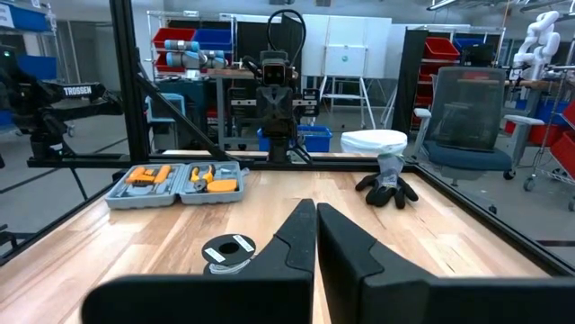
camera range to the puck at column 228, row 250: 37 cm.
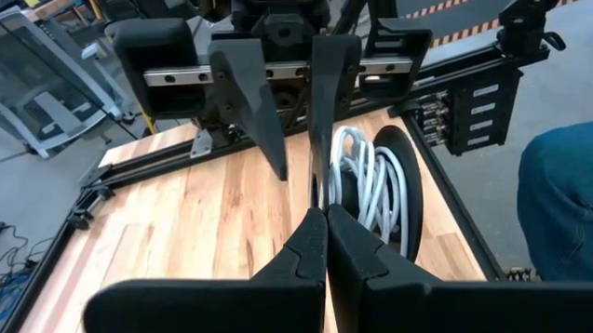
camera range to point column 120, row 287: 3 cm.
